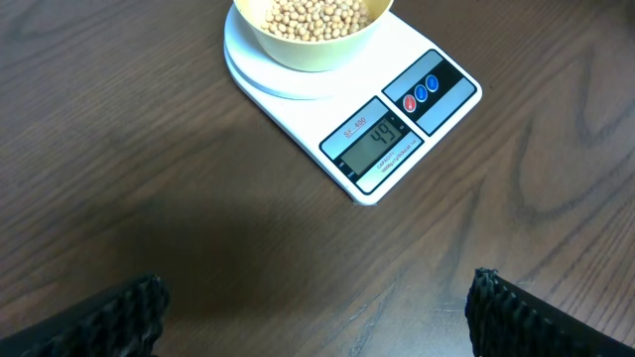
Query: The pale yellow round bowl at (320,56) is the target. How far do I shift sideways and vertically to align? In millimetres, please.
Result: right by 1 mm; up by 51 mm
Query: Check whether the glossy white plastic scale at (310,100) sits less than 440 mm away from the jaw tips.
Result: yes
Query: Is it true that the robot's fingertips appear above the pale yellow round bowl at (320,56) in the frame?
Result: no
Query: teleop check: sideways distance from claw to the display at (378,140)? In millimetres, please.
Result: right by 46 mm
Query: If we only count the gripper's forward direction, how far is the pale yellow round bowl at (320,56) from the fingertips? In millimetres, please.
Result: 168 mm
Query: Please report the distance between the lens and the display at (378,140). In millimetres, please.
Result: 253 mm
